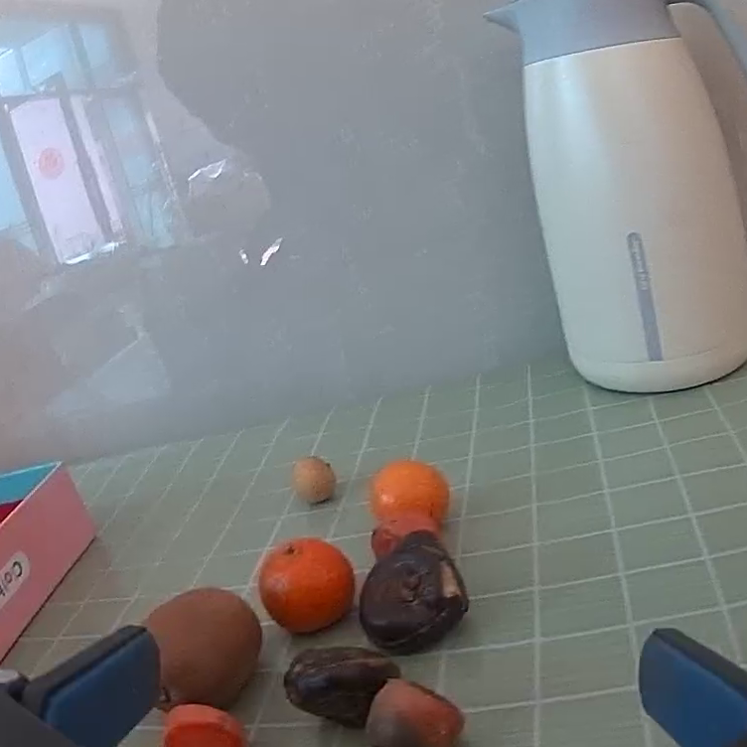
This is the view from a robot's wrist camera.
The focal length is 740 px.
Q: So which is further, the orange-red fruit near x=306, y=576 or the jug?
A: That's the jug.
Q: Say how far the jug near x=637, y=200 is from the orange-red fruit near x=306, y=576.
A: ~27.0 centimetres
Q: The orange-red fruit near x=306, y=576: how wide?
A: About 4.2 centimetres across.
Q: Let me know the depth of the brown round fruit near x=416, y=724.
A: It's 22.2 centimetres away.
